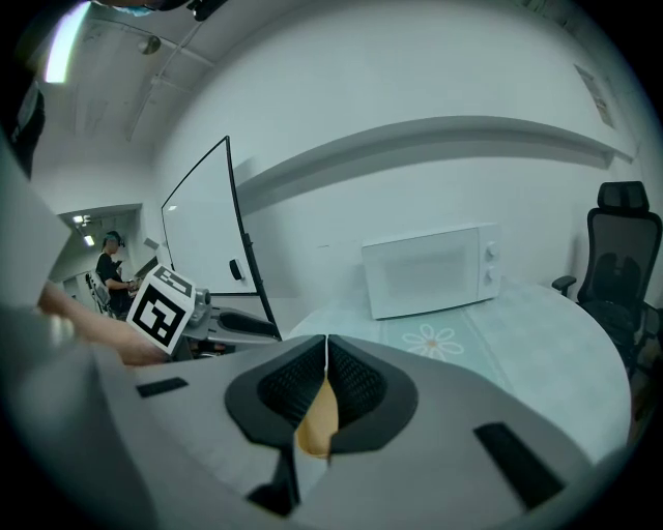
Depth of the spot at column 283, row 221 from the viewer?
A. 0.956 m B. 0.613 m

A. 0.956 m

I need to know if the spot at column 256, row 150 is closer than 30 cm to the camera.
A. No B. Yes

A. No

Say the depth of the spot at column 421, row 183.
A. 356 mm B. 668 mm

B. 668 mm

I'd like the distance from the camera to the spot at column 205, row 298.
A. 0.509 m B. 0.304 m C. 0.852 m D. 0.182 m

D. 0.182 m

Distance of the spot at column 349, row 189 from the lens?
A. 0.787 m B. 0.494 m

A. 0.787 m

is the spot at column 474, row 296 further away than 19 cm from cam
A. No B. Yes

B. Yes

